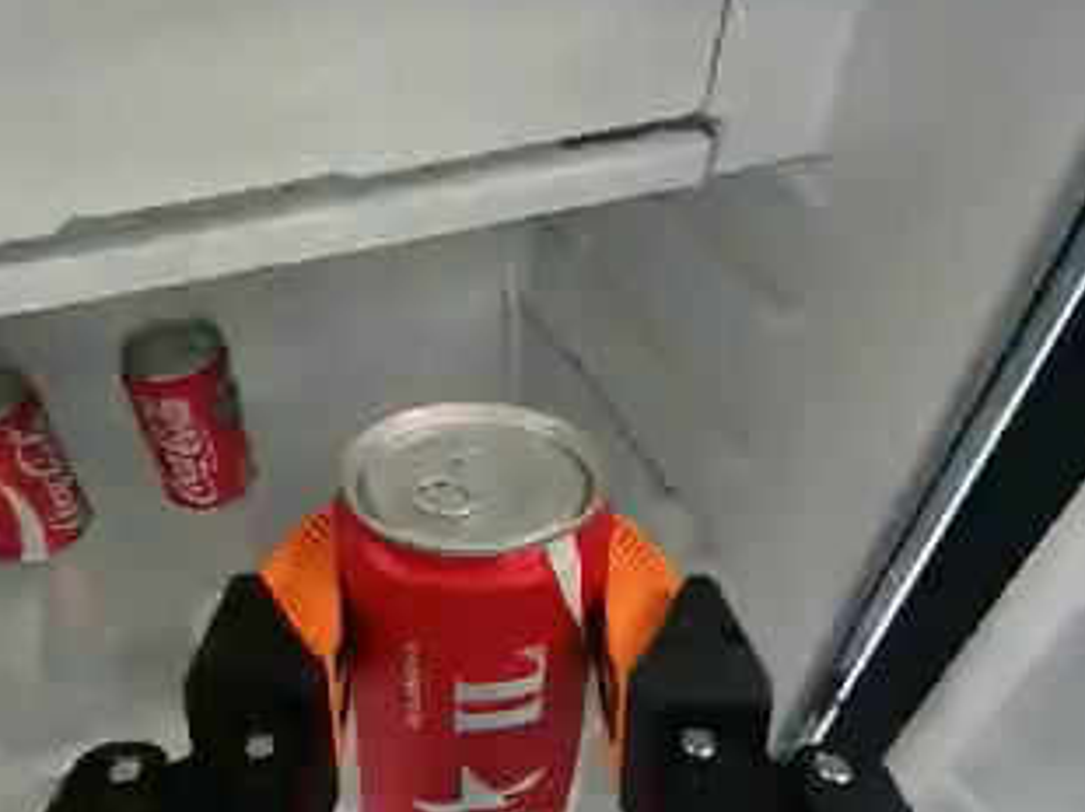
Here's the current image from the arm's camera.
Which vertical edge of the frame is the closest one to the red metal can at (x=180, y=383), right or left? Answer: left
If the red metal can at (x=180, y=383) drifted to the right in the image and the red drink can at (x=477, y=523) didn't move, would the two get closer horizontally? Answer: yes
If the two were slid sideways, each keeping its distance from the camera, until they overlapped in the picture, which of the red drink can at (x=477, y=523) or the red metal can at (x=180, y=383) would be on top? Answer: the red drink can
Which would a tape measure from the camera show a bigger reading for, the red drink can at (x=477, y=523) or the red metal can at (x=180, y=383)? Answer: the red metal can
